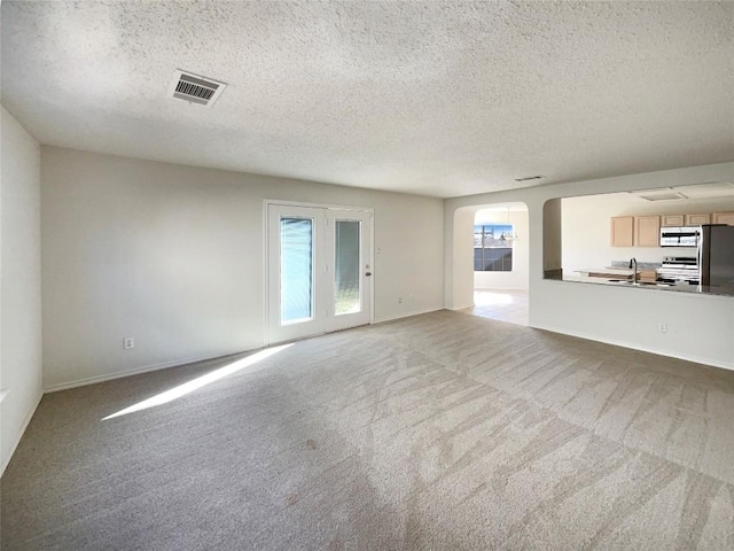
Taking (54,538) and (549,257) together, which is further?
(549,257)

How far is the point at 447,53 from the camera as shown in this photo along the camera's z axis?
5.19 feet

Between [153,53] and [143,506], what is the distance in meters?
2.41

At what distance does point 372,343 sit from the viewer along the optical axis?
463 centimetres

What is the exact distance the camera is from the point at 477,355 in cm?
413

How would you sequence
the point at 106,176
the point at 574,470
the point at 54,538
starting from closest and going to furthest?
1. the point at 54,538
2. the point at 574,470
3. the point at 106,176

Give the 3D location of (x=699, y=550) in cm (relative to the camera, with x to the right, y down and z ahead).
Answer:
(154, 128, 147)

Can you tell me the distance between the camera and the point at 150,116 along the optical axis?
2385 millimetres

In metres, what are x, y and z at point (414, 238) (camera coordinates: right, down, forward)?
(0.97, -0.76, 6.46)

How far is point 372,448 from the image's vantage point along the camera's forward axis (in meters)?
2.26

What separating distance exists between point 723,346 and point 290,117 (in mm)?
5367

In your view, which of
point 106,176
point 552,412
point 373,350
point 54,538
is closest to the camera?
point 54,538

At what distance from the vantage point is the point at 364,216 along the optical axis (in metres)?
5.58

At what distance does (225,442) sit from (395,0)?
2.81m

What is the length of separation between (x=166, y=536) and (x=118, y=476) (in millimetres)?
700

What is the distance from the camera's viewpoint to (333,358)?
4047 millimetres

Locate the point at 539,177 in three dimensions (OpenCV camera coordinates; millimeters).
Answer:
(2456, -1395, 4512)

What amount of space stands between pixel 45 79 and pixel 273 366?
306 centimetres

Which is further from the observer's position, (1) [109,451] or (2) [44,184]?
(2) [44,184]

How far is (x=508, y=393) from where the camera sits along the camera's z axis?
120 inches

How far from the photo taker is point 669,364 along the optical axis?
382 centimetres

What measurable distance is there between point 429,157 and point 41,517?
3966 mm

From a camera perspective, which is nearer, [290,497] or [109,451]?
[290,497]
